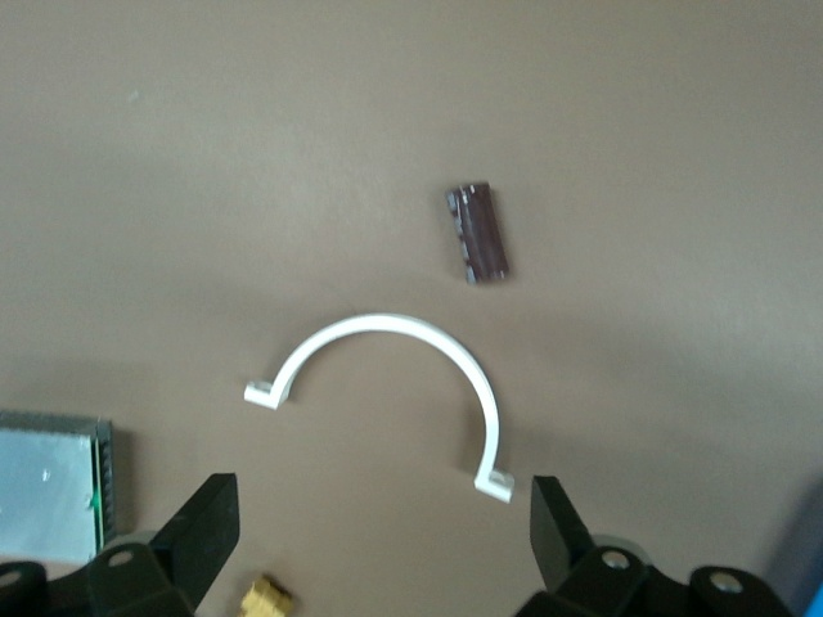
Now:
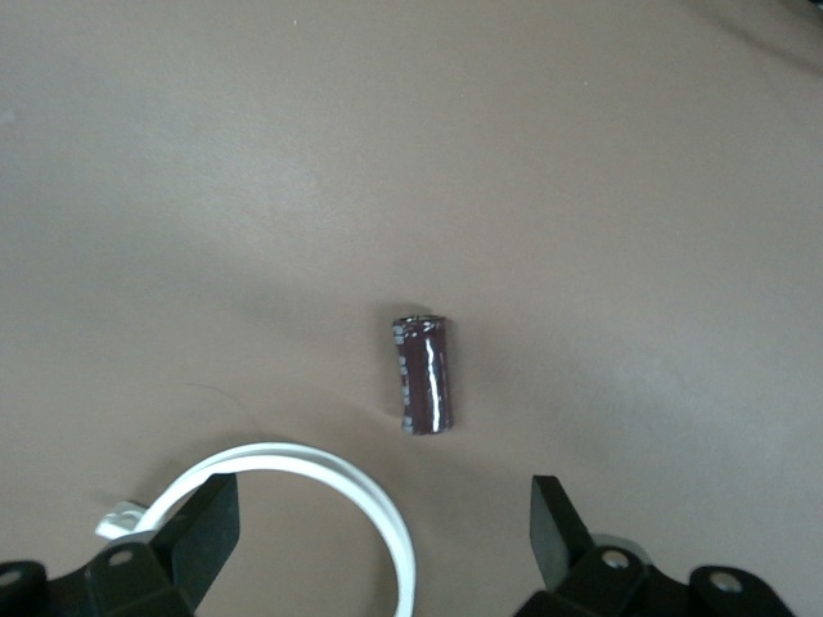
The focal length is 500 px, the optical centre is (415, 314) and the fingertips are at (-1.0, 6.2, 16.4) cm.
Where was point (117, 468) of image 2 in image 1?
[248, 354]
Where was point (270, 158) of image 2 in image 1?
[327, 84]
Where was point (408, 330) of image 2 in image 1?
[458, 197]
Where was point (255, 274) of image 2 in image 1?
[328, 179]
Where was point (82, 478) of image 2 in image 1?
[225, 366]
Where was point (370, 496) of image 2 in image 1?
[449, 342]
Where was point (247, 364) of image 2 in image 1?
[333, 254]
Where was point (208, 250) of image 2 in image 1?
[290, 167]
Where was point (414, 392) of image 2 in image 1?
[471, 247]
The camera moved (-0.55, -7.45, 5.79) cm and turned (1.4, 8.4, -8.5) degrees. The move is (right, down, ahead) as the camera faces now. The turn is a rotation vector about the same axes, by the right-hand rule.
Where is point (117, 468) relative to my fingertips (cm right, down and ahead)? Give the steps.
Same point in image 1: (248, 354)
Lens distortion: small
Without the rotation = (248, 354) rotated by (-1.4, -8.4, 8.5) degrees = (156, 337)
Disparity in y = 337 - 468 = -131 px
Pixels from centre = 337 - 314 = 23 px
Depth = (focal length * move down - pixels from centre * move ahead) / disparity = (500 * (-7.45) - 23 * 5.79) / (-131) = (-3725 - 133.17) / (-131) = -3858.17 / (-131) = 29.5 cm
Right of the camera ≈ -17.8 cm
Down from the camera ≈ 9.2 cm
From the fingertips = (right, down, depth) - fingertips = (-17.8, 9.2, 29.5) - (-1.0, 6.2, 16.4) = (-16.8, 3.0, 13.1) cm
Between the fingers? no
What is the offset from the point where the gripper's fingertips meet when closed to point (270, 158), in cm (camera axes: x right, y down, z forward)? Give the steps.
Same point in image 1: (327, 84)
Lens distortion: small
Without the rotation = (327, 84) rotated by (-1.4, -8.4, 8.5) degrees = (286, 75)
Disparity in y = 75 - 158 = -83 px
Pixels from centre = 75 - 314 = -239 px
Depth = (focal length * move down - pixels from centre * move ahead) / disparity = (500 * (-7.45) - (-239) * 5.79) / (-83) = (-3725 - (-1383.81)) / (-83) = -2341.19 / (-83) = 28.2 cm
Right of the camera = (x - centre x) * depth / focal length = (270 - 415) * 28.2 / 500 = -8.2 cm
Down from the camera = (y - centre y) * depth / focal length = (158 - 314) * 28.2 / 500 = -8.8 cm
From the fingertips = (right, down, depth) - fingertips = (-8.2, -8.8, 28.2) - (-1.0, 6.2, 16.4) = (-7.2, -15.0, 11.8) cm
Between the fingers? no
